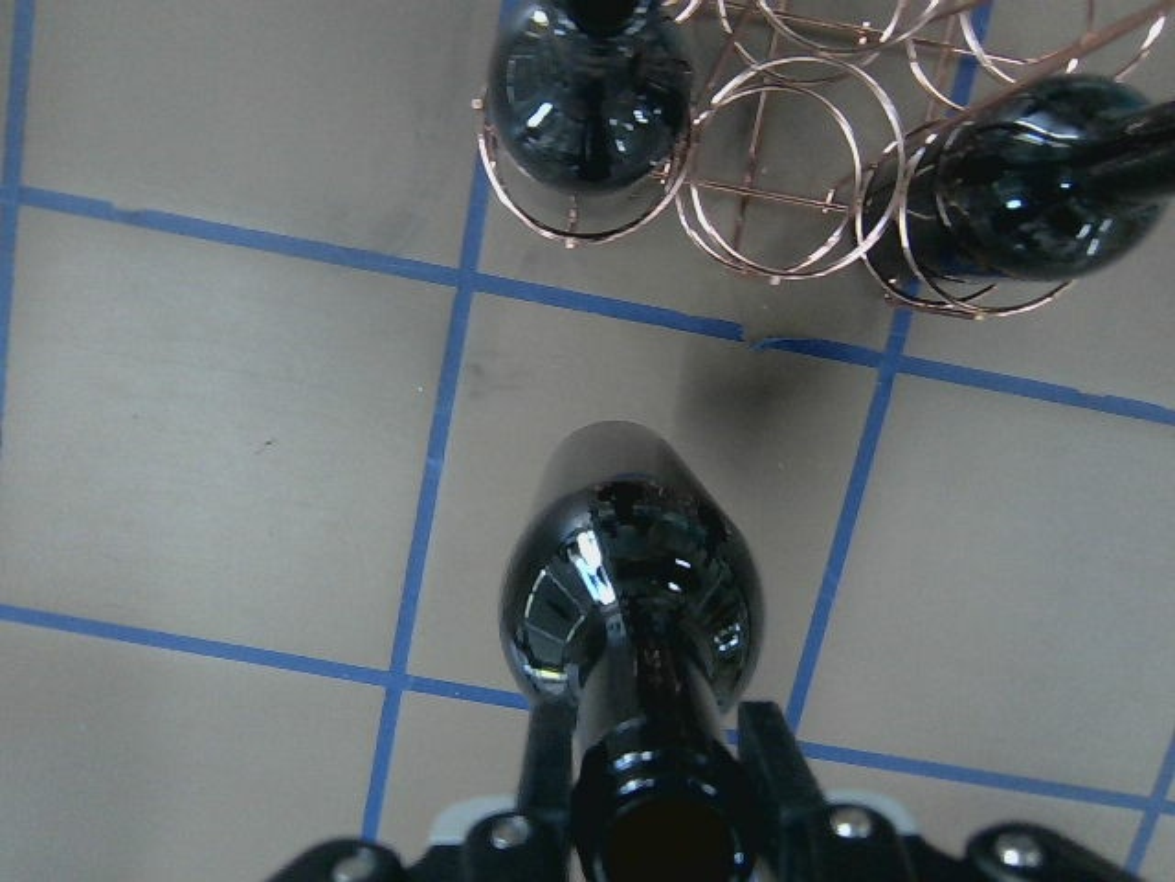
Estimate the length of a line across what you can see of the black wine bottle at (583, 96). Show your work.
True size ≈ 6.9 cm
Endpoints: (487, 96), (687, 96)
Size in pixels = 687 - 487 = 200 px
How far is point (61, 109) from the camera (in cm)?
44.0
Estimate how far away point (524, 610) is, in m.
0.22
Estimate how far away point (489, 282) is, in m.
0.46
